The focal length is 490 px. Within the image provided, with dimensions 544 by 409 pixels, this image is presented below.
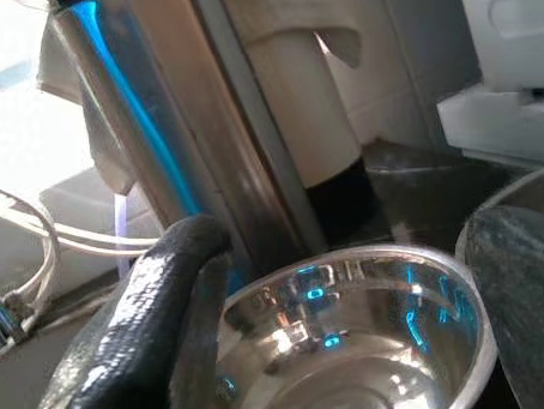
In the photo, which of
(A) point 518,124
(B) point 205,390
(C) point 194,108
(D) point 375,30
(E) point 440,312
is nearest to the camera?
(B) point 205,390

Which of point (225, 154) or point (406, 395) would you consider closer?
point (406, 395)

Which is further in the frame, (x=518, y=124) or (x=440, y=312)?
(x=518, y=124)

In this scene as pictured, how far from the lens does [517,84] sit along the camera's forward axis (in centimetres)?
39.7

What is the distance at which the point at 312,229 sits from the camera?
349 millimetres

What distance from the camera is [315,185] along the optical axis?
441mm

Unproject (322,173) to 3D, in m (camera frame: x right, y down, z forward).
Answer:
(0.046, -0.028, 0.436)

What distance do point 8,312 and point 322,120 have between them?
30.4cm

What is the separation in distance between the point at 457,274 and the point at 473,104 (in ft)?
1.082

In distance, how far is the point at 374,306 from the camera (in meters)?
0.212

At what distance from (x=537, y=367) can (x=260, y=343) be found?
169 millimetres

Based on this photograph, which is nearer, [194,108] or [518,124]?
[194,108]

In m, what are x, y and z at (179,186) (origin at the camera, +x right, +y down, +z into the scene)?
(-0.063, -0.012, 0.320)

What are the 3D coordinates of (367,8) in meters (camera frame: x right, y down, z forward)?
(0.109, -0.225, 0.555)

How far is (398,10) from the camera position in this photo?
22.10 inches

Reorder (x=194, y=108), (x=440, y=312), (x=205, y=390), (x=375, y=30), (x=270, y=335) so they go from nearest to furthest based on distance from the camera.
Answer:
(x=205, y=390) < (x=440, y=312) < (x=270, y=335) < (x=194, y=108) < (x=375, y=30)

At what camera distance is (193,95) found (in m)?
0.302

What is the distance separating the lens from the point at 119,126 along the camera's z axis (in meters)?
0.315

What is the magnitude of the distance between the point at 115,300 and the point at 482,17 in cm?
42.9

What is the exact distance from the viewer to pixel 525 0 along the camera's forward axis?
356mm

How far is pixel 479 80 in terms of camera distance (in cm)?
46.2

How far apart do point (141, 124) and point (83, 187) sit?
0.796 ft

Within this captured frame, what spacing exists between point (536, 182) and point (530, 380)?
0.225m
